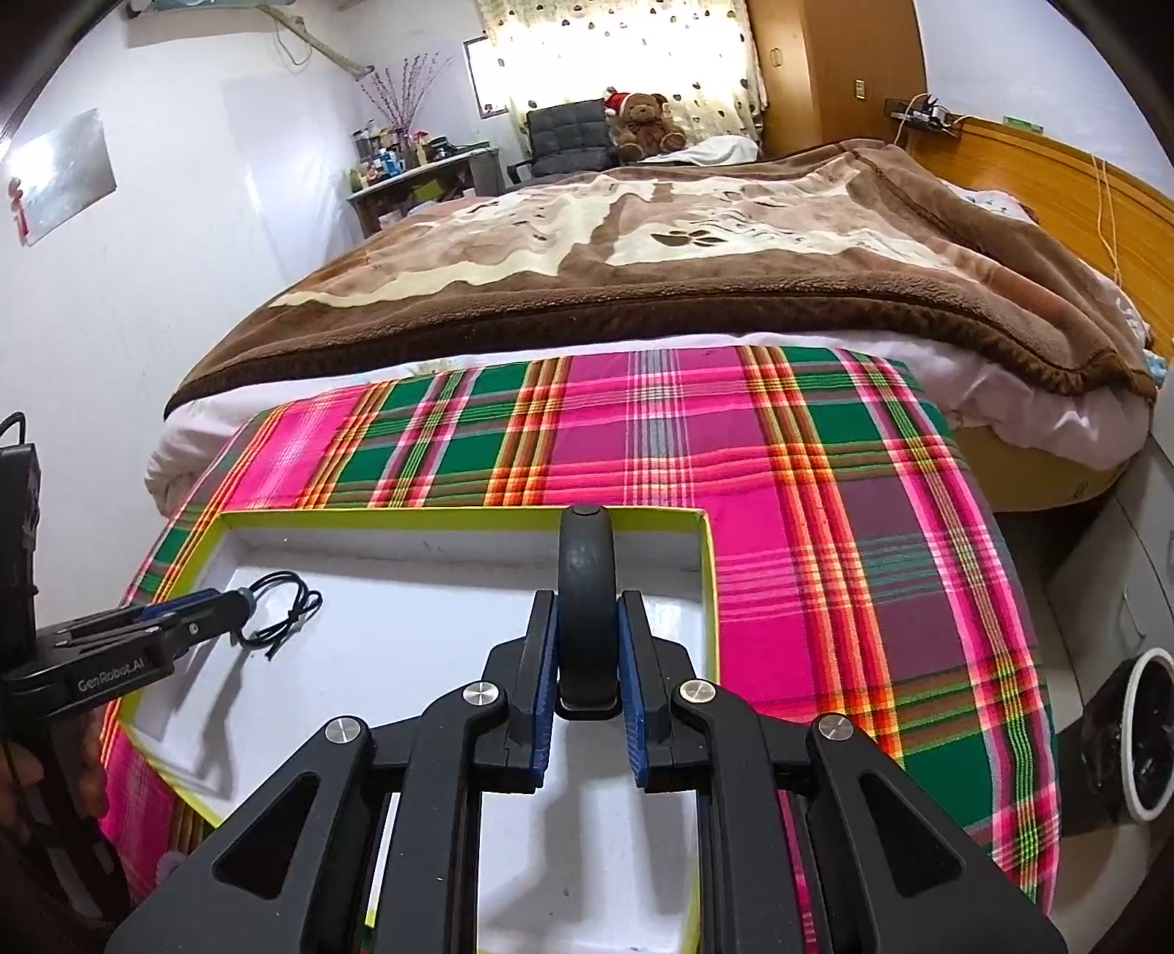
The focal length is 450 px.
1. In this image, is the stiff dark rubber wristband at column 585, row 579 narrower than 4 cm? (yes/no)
yes
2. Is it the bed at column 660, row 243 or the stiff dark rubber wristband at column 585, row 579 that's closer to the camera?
stiff dark rubber wristband
